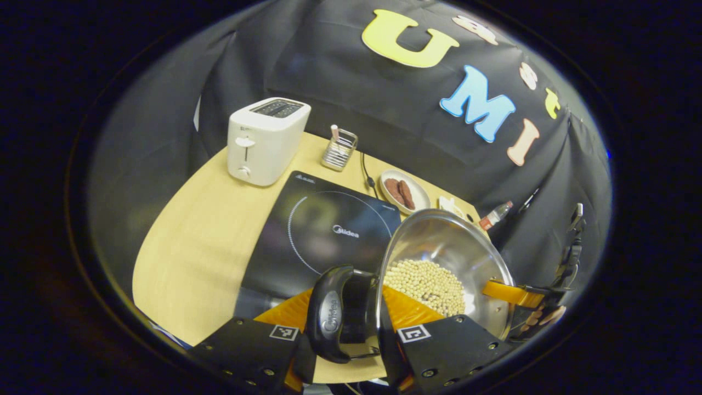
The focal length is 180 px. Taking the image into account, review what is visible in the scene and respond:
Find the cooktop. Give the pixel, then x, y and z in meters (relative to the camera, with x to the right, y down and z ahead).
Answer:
[323,235], at (-0.046, 0.066, 0.290)

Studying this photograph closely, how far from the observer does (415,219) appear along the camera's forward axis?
0.198m

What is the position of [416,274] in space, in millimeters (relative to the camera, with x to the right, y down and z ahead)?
(88, 110, 203)

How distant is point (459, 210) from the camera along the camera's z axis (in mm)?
690

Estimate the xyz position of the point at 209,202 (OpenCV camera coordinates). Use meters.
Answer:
(-0.292, 0.003, 0.277)

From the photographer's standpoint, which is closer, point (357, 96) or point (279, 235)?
point (279, 235)

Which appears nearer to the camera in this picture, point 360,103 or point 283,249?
point 283,249

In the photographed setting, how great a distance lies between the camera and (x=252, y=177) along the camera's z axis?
13.23 inches

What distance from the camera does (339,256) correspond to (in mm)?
274

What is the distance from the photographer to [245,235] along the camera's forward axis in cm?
27.5

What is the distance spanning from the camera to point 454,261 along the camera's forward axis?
9.26 inches

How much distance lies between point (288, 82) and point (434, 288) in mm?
759

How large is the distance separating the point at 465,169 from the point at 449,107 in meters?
0.377

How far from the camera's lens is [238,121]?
9.53 inches

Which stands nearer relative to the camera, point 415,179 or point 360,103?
point 360,103

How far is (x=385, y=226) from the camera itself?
14.58 inches

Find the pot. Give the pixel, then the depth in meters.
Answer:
[439,258], 0.236 meters

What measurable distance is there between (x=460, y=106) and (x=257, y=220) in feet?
2.721

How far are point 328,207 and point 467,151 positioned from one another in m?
0.743
